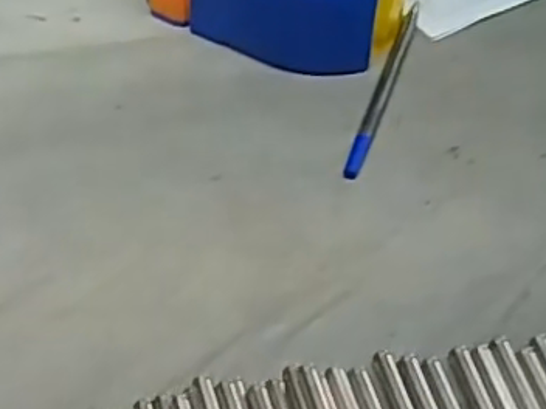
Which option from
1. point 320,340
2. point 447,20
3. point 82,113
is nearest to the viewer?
point 320,340

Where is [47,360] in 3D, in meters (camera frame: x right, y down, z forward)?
(-0.090, 0.062, 0.355)

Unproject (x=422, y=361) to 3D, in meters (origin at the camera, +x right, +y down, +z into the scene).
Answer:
(0.058, 0.061, 0.348)

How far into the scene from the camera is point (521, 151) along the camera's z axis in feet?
1.410

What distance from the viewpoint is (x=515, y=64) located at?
1.568ft

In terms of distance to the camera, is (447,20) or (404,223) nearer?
(404,223)

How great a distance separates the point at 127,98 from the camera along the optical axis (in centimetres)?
45.9

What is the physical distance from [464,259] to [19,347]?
18.9 cm

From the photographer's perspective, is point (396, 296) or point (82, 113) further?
point (82, 113)

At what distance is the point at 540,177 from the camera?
0.418 meters

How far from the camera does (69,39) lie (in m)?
0.496

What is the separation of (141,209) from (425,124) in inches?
5.80

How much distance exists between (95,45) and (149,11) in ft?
0.129

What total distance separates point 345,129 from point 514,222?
95 mm

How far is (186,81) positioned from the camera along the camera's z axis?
1.529ft

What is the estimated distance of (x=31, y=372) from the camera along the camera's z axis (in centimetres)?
35.1

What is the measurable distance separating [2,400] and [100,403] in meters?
0.039

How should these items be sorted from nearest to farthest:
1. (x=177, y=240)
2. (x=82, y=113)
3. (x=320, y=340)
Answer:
(x=320, y=340) < (x=177, y=240) < (x=82, y=113)

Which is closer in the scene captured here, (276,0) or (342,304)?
(342,304)

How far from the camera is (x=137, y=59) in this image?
1.580 feet

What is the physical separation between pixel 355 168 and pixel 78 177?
132 millimetres

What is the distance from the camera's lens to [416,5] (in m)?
0.507

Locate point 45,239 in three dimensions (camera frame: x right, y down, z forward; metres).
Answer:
(-0.102, 0.016, 0.395)
